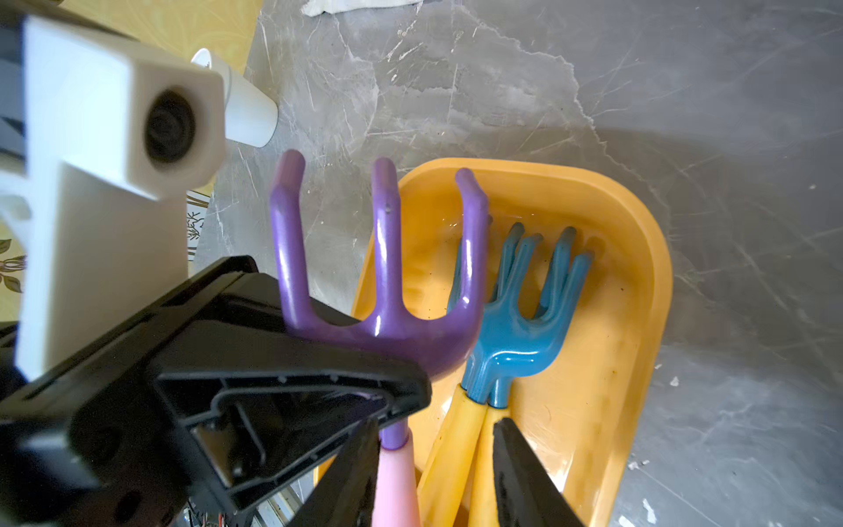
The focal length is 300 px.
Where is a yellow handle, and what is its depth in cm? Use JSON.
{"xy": [452, 453], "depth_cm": 19.0}
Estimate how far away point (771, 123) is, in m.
0.153
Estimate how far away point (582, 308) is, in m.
0.188
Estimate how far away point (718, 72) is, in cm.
16.8
